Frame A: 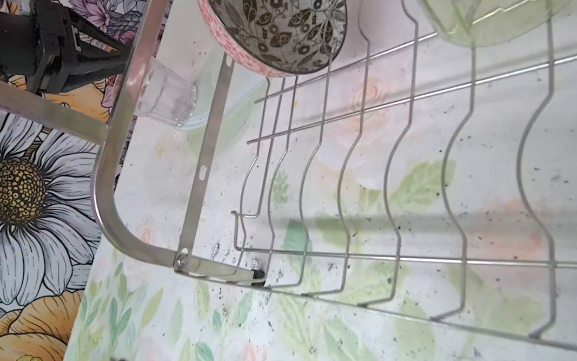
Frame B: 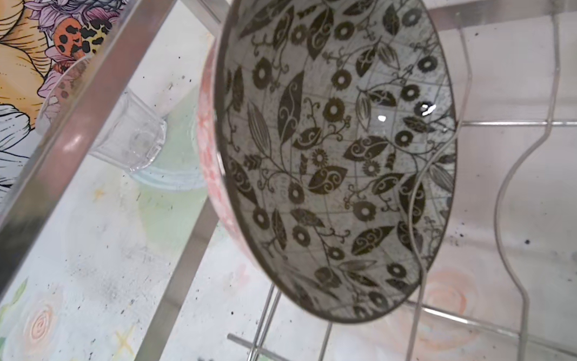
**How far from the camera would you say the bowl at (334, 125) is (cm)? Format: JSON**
{"result_cm": 17.1}

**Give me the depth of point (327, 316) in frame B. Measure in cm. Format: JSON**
{"result_cm": 10.6}

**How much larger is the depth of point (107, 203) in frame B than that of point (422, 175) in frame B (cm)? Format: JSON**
{"result_cm": 24.7}

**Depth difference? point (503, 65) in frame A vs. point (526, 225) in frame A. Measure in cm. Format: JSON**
{"result_cm": 3.2}

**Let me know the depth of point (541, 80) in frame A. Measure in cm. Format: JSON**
{"result_cm": 20.4}

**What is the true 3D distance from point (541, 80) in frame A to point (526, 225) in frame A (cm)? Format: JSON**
{"result_cm": 8.1}

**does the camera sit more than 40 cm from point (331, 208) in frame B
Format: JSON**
{"result": false}

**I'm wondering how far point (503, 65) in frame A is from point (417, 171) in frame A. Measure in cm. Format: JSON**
{"result_cm": 8.2}

